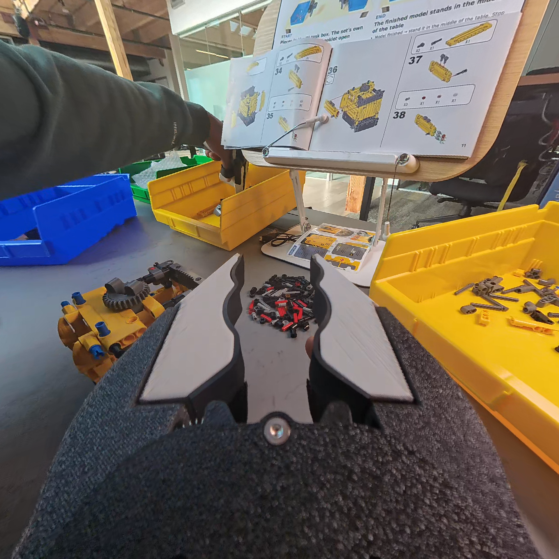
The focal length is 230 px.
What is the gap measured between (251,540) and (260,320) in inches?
9.70

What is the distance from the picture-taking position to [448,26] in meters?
0.241

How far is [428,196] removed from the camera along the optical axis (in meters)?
3.123

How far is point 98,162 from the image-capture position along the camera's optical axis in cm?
29.2

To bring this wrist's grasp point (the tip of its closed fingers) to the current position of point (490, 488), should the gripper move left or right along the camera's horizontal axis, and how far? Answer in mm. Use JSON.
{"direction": "right", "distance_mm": 42}

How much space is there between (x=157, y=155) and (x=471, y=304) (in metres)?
1.280

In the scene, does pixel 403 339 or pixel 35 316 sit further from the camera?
pixel 35 316

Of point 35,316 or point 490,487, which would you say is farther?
point 35,316

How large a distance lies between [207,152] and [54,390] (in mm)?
498

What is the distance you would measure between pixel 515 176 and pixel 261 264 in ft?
6.308

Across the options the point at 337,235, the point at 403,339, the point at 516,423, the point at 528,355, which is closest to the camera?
the point at 403,339

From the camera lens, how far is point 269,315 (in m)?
0.293

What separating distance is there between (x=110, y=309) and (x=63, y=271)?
1.134 ft

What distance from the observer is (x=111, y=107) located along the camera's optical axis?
28.0 cm

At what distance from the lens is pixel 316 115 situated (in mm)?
319

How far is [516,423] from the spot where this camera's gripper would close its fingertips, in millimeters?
194

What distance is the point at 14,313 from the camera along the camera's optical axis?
1.020 feet

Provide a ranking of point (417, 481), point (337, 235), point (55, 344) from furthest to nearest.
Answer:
point (337, 235) → point (55, 344) → point (417, 481)

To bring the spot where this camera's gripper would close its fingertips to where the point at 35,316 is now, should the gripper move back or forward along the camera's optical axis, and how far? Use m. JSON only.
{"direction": "forward", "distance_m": 0.151}

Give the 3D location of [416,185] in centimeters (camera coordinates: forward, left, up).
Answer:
(353.6, -206.6, 142.5)

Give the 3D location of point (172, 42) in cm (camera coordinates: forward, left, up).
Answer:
(493.2, 225.6, 499.4)

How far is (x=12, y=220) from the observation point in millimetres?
496

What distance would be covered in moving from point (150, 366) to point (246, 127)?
0.407 metres

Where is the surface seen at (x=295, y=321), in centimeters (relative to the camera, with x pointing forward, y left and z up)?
(28.0, -1.9, -5.0)

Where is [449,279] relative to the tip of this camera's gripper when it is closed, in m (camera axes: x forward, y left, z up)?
(0.153, -0.221, -0.015)

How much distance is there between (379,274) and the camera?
25.9 cm

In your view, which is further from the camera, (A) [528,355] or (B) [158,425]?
(A) [528,355]
